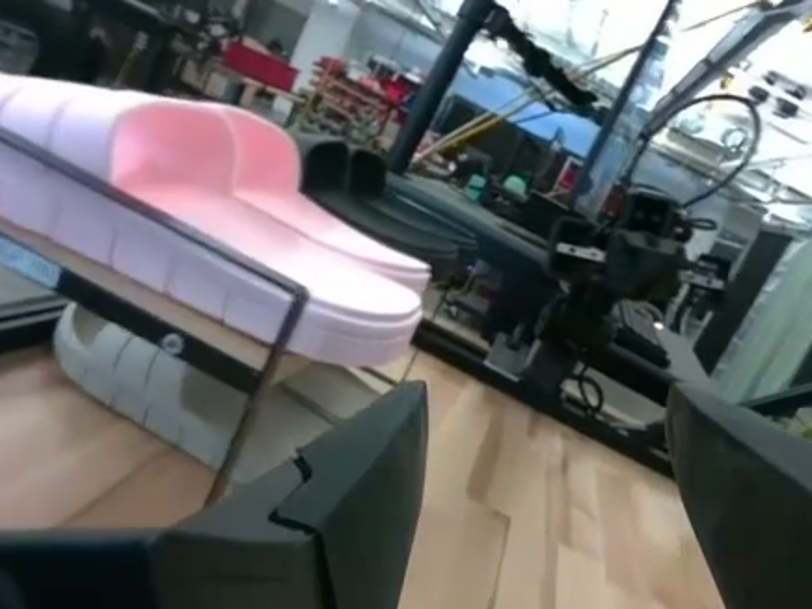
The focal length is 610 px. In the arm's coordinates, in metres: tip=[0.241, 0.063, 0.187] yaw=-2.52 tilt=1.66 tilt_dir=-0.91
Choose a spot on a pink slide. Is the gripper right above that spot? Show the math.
Pink slide: pixel (174, 183)
Going straight down, the gripper lands: below the picture
Error right in the picture ≈ -0.164 m
Error up in the picture ≈ 0.200 m
Picture right, in the arm's axes = (cos(yaw), sin(yaw)) = (cos(-2.52), sin(-2.52)) = (-0.813, -0.582)
Picture up, in the arm's axes = (-sin(yaw), cos(yaw)) = (0.582, -0.813)
Move = error right × picture right + error up × picture up = -0.164 × (-0.813, -0.582) + 0.200 × (0.582, -0.813) = (0.250, -0.067) m
Goal = tip + move = (0.241, 0.063) + (0.250, -0.067) = (0.491, -0.004) m
Length of the move = √(0.250² + (-0.067)²) = 0.259 m
Lined up (within 0.02 m)? 0.259 ≥ 0.02, so no
